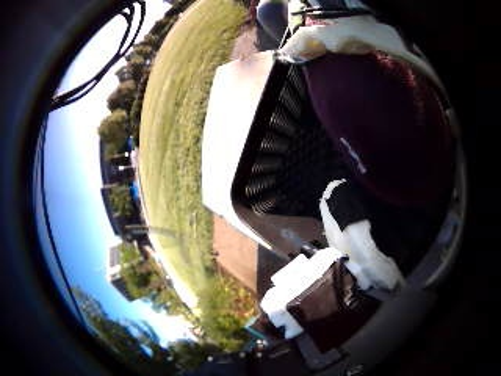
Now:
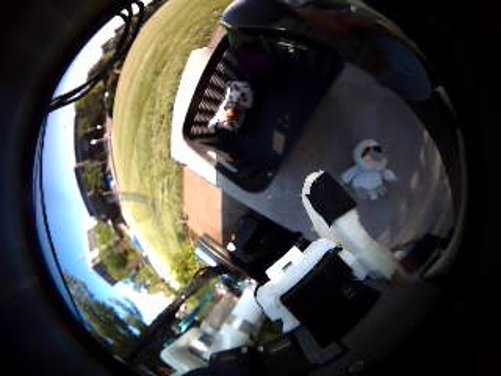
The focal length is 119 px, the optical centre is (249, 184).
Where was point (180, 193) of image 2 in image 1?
[210, 229]
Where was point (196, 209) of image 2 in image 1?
[228, 246]
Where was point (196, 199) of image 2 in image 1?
[228, 237]
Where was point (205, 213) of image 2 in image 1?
[238, 252]
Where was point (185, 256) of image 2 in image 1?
[214, 293]
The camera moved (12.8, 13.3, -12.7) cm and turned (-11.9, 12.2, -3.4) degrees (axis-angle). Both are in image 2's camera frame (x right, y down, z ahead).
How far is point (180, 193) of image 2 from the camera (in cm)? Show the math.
Match in image 1: (210, 229)
Lens distortion: too large to triangulate
Estimated depth ≈ 169.0 cm
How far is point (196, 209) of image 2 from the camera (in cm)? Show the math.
Match in image 1: (228, 246)
Lens distortion: small
With the camera's turn undone = (228, 246) rotated by (11.9, -12.2, 3.4) degrees = (200, 218)
Disparity in y = 218 - 209 = 9 px, too small to triangulate
Estimated depth ≈ 162.7 cm
